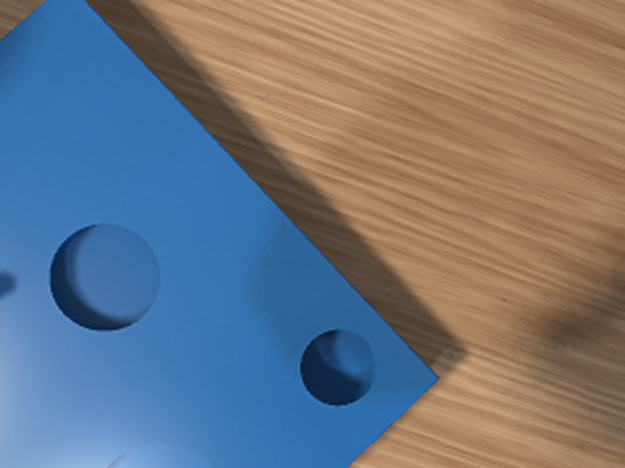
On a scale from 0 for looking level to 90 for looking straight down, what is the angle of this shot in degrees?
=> 88°
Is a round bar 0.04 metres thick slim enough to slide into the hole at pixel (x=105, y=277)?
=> no
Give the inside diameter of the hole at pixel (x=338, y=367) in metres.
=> 0.02 metres
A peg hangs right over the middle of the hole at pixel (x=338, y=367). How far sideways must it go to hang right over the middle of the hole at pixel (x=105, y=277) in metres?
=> 0.06 metres
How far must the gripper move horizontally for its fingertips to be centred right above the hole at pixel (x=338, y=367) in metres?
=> 0.02 metres
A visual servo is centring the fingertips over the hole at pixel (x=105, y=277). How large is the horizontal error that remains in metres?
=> 0.07 metres
